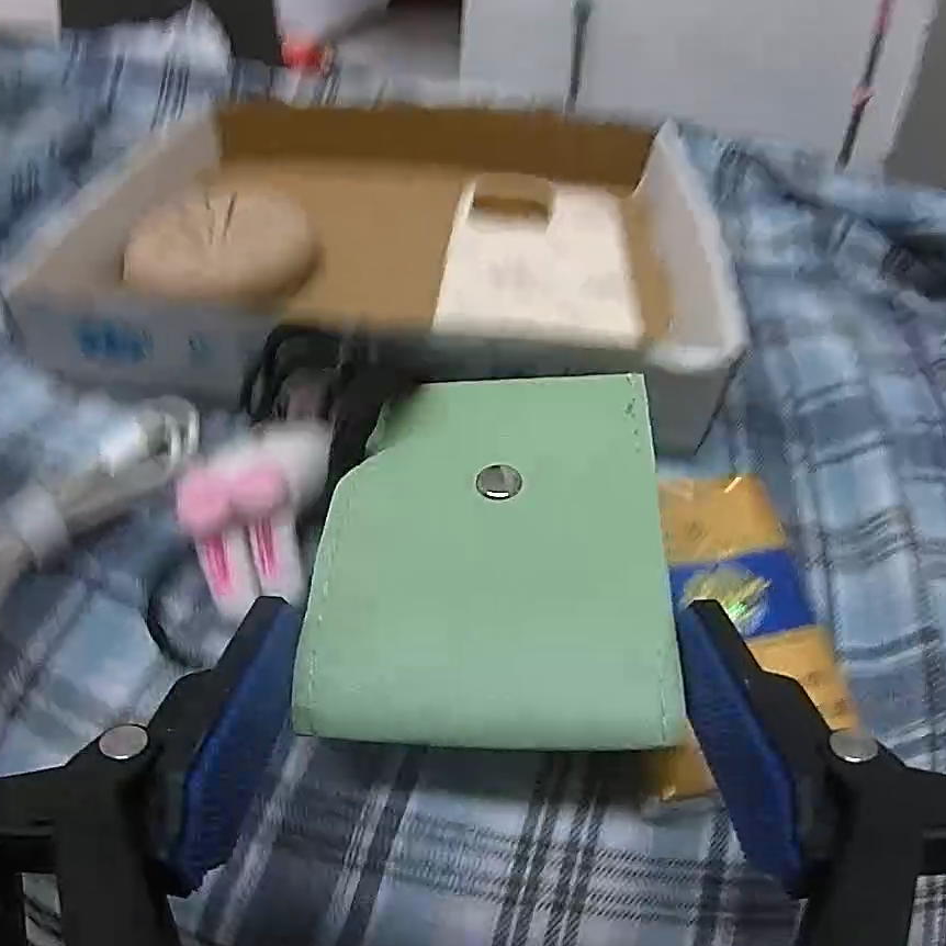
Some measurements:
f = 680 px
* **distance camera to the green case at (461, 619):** 12 cm
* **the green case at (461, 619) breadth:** 7 cm
